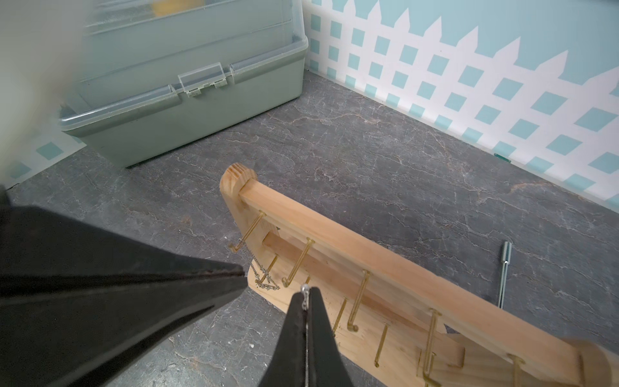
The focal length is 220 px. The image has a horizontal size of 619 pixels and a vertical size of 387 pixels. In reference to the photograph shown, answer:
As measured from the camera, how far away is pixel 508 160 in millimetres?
438

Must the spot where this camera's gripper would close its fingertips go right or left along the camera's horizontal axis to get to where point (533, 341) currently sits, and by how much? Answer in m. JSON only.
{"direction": "right", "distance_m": 0.116}

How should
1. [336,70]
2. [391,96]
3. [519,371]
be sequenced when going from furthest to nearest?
[336,70]
[391,96]
[519,371]

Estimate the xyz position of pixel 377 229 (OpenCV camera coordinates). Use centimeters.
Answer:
(11.5, 6.1, 33.8)

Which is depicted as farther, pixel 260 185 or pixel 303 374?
pixel 260 185

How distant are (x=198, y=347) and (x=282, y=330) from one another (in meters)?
0.256

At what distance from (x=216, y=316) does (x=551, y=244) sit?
1.599ft

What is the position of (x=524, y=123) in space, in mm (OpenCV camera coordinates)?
(405, -108, 396)

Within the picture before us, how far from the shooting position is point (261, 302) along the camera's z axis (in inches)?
11.15

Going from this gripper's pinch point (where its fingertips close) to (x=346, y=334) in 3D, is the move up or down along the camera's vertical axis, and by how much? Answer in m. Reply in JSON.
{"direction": "down", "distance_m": 0.110}

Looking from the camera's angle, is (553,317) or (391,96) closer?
(553,317)

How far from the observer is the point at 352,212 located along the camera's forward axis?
13.93 inches

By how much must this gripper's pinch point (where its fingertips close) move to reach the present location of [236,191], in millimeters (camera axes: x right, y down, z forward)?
(-49, -48, 59)

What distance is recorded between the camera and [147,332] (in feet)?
0.215

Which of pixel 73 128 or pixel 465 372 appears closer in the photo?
pixel 465 372

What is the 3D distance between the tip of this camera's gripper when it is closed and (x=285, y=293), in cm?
19.9

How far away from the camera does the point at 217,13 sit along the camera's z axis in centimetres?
33.5

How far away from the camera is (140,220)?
0.349m

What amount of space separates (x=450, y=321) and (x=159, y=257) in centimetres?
14.9

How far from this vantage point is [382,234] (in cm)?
33.4

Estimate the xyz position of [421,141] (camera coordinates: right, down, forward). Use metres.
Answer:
(0.236, -0.087, 0.438)

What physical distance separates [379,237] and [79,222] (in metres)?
0.330

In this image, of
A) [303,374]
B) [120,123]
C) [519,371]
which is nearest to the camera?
[303,374]

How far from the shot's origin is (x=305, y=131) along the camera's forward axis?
455 mm

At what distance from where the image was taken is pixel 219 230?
33.9 cm

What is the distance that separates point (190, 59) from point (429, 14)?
0.422 m

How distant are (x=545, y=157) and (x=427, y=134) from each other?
0.209 m
